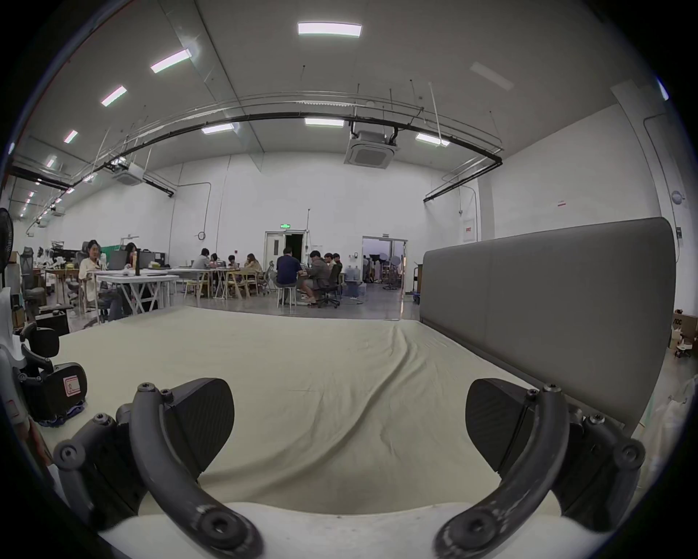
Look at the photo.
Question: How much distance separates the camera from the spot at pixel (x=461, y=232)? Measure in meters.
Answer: Roughly 7.682 m.

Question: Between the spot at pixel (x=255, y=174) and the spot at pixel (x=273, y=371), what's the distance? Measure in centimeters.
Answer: Roughly 815.0 cm.

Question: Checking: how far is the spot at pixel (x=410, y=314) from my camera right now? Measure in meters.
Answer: Depth: 4.363 m.

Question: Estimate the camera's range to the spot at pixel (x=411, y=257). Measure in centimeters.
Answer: About 768.7 cm.

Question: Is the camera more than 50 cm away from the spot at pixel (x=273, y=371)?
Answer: yes

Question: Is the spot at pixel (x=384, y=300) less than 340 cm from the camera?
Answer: no

